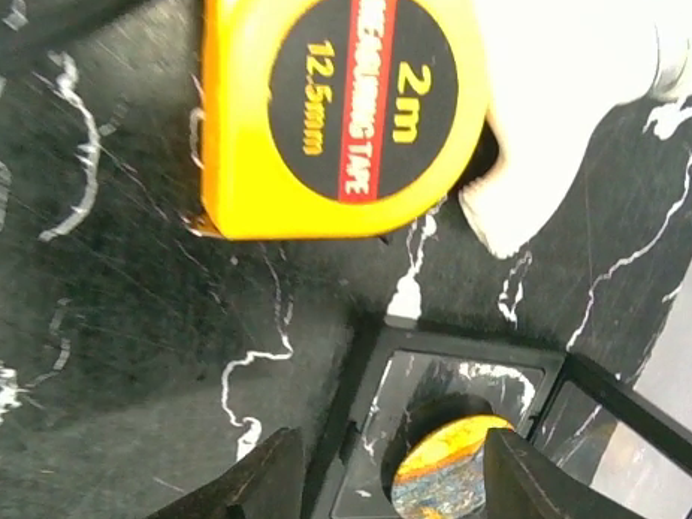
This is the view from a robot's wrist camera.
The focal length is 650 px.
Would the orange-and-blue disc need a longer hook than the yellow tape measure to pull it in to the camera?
yes
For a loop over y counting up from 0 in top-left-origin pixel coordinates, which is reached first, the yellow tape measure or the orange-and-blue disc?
the yellow tape measure
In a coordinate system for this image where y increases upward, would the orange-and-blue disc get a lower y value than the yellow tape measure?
yes
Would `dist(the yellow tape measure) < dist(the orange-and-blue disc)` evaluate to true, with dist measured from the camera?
yes
